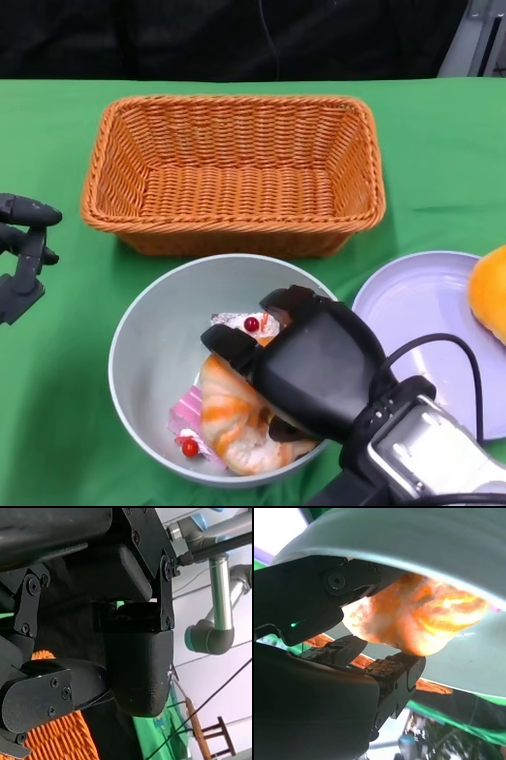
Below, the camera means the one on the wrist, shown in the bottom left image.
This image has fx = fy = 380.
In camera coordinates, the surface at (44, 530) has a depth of 7.1 cm.
